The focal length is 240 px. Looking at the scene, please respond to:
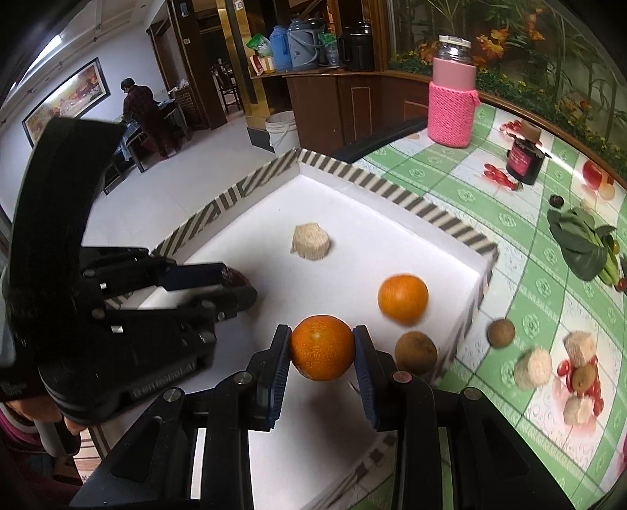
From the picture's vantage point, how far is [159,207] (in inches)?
69.37

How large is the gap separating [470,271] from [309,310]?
0.14 m

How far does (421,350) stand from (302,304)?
0.294 feet

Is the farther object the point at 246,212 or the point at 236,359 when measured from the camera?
the point at 246,212

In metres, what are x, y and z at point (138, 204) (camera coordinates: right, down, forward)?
(-1.874, -0.675, 1.908)

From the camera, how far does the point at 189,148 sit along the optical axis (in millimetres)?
2533

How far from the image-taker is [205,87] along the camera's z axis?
2348 mm

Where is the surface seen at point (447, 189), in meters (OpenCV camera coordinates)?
(0.150, -0.095, 0.245)

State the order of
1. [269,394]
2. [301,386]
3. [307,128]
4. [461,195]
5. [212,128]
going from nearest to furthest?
1. [269,394]
2. [301,386]
3. [461,195]
4. [307,128]
5. [212,128]

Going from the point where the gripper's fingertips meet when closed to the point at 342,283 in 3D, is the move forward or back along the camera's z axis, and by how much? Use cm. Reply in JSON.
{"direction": "forward", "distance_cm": 5.2}

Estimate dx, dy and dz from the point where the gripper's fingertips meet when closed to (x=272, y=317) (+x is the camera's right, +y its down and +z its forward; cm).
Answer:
(-3.6, -0.2, 4.3)

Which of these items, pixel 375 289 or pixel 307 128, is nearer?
pixel 375 289

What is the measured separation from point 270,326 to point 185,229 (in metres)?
0.12

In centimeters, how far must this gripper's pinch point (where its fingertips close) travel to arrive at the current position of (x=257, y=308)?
6.8

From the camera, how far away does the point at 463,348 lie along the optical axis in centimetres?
14.4

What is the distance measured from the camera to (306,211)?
0.23m

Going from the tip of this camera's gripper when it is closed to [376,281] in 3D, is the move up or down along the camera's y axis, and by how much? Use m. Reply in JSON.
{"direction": "up", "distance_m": 0.028}

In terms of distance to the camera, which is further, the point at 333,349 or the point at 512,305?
the point at 512,305

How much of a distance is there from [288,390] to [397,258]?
0.425 ft

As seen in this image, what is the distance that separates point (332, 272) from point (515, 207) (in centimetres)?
24.6

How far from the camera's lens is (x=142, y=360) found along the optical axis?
7.0 centimetres

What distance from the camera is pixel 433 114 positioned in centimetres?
28.6

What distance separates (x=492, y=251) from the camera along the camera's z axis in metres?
0.15

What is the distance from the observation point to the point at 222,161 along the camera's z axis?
2.03m

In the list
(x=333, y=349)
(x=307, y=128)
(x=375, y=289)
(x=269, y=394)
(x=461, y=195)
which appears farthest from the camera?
(x=307, y=128)

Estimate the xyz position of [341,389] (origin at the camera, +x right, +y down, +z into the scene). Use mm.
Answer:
(14, 75, 138)

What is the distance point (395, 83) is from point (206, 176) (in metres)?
1.72
